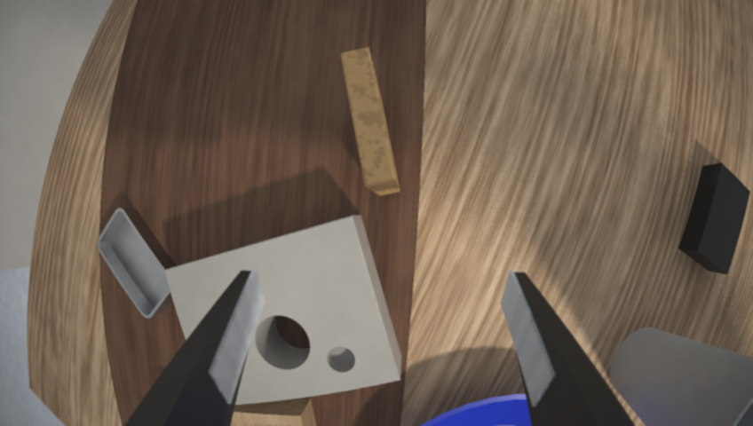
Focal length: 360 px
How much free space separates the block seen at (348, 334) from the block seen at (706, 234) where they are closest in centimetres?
18.1
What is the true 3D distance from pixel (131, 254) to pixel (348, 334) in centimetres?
15.3
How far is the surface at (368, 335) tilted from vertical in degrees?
90
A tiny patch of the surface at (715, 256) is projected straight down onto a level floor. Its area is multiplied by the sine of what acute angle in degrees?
90
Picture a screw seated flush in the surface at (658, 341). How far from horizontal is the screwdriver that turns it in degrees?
5
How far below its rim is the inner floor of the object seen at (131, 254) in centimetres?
1.1
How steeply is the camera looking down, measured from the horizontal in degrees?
85
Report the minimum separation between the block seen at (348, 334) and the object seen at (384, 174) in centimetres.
1.4
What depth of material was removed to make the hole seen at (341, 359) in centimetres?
0.7
